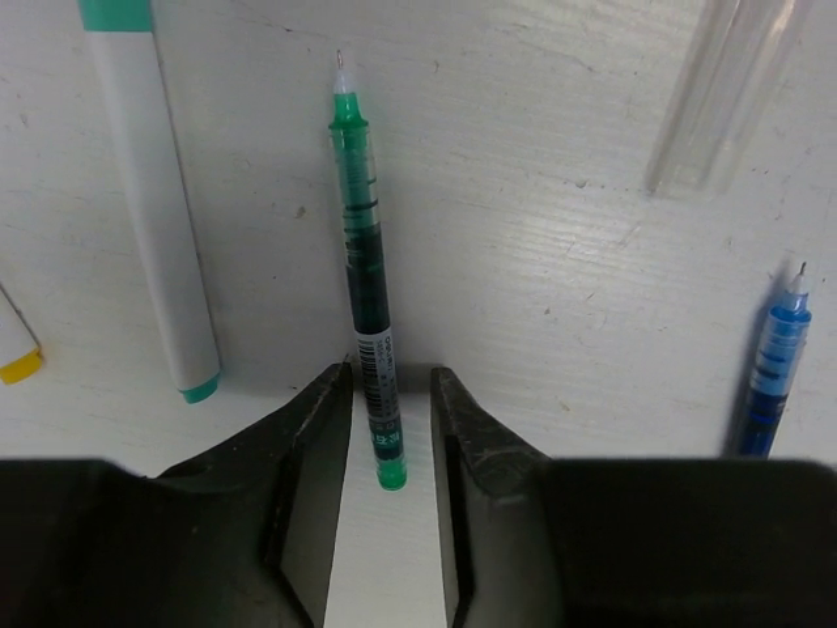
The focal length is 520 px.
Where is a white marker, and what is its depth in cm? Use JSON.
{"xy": [118, 25], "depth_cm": 9.9}
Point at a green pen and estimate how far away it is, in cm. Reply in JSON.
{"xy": [349, 130], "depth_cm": 11.0}
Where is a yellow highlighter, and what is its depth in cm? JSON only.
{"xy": [24, 359], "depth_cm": 14.3}
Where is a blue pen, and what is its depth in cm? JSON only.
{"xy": [789, 317], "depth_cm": 13.1}
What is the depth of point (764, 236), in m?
0.125
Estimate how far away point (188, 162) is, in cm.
12.1
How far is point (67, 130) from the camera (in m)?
0.117
